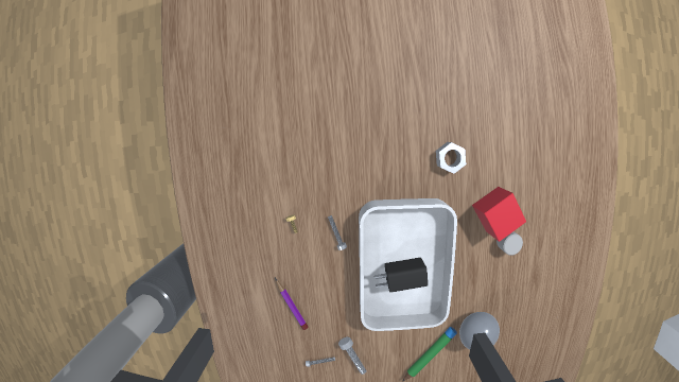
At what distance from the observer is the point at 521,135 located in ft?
1.288

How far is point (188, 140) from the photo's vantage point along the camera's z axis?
40.1cm

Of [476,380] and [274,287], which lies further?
[476,380]

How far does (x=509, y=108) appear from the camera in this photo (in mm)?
387

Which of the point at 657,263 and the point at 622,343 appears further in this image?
the point at 622,343

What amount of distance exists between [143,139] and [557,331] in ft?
4.325

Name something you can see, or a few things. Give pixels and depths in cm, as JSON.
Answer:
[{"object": "bolt", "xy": [336, 233], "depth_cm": 41.3}, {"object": "cylinder", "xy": [510, 244], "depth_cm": 39.5}, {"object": "cube", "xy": [499, 213], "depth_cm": 36.9}, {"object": "charger", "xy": [404, 275], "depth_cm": 38.8}, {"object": "tray", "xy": [400, 244], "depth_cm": 41.9}, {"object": "pencil", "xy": [292, 306], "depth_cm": 43.3}]

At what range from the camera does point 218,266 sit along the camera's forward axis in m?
0.433

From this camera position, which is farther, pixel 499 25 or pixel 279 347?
pixel 279 347

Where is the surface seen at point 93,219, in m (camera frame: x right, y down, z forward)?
(-1.016, 0.116, 1.159)

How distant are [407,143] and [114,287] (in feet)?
4.652

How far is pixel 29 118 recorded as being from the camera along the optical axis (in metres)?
1.078

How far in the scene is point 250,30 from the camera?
0.374m

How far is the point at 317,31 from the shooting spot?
0.374 metres

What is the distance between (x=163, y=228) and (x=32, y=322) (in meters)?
1.273

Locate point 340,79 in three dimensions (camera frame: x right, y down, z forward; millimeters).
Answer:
(1, -131, 385)

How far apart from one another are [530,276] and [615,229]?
1.157 m

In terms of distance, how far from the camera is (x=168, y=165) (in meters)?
1.112
